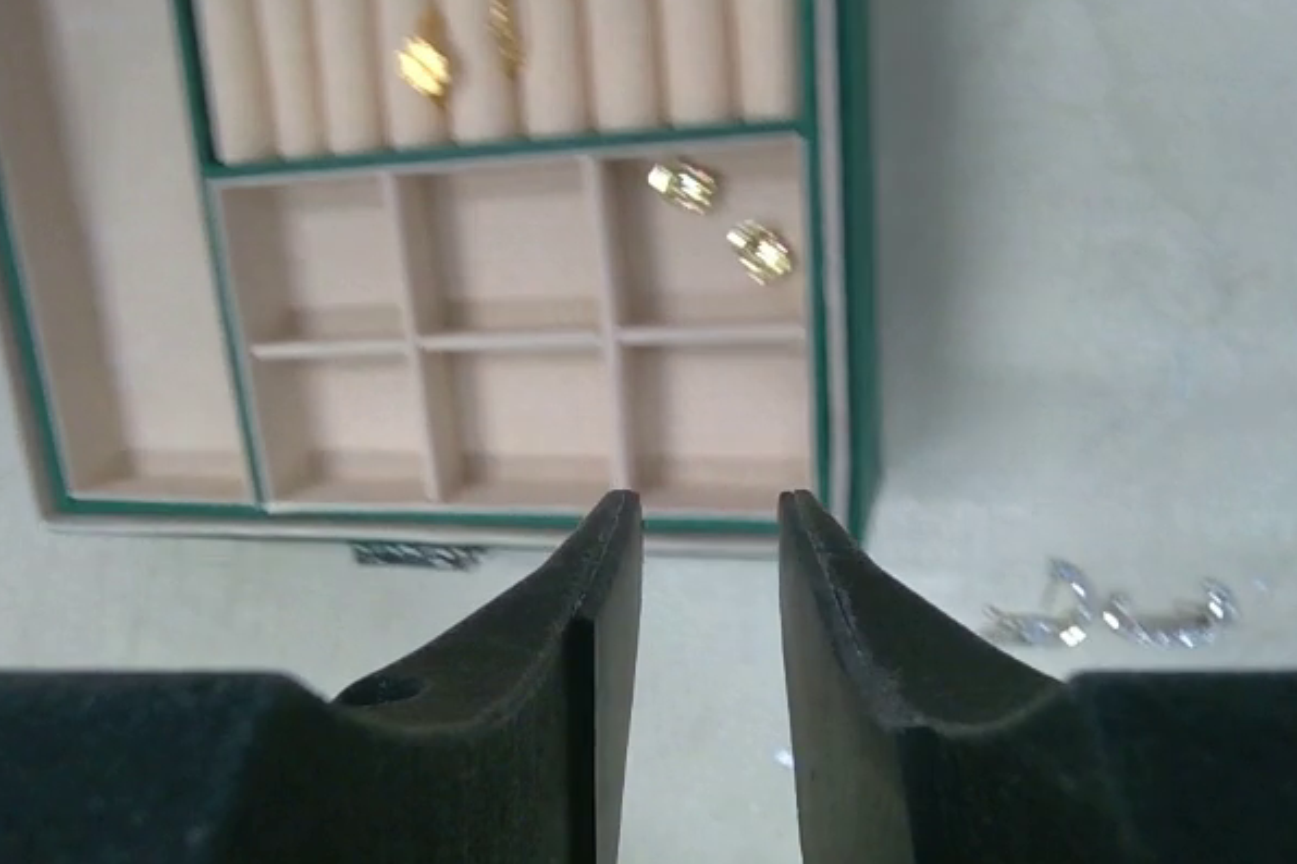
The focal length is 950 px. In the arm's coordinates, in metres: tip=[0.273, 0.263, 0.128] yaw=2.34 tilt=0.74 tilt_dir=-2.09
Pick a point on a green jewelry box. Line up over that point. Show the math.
Green jewelry box: pixel (410, 136)
Going straight down, the gripper lands at: (788, 422)
Offset right in the picture: about -0.085 m
Offset up in the picture: about 0.064 m
Picture right, in the arm's axes = (cos(yaw), sin(yaw)) = (cos(2.34), sin(2.34)) = (-0.696, 0.718)
Picture up, in the arm's axes = (-sin(yaw), cos(yaw)) = (-0.718, -0.696)
Move = offset right * picture right + offset up * picture up = -0.085 * (-0.696, 0.718) + 0.064 * (-0.718, -0.696) = (0.013, -0.106) m
New position = tip + move = (0.273, 0.263) + (0.013, -0.106) = (0.286, 0.157) m
Length of the move = sqrt(0.013^2 + (-0.106)^2) = 0.107 m
Already lined up (within 0.02 m)? 0.107 >= 0.02, so no
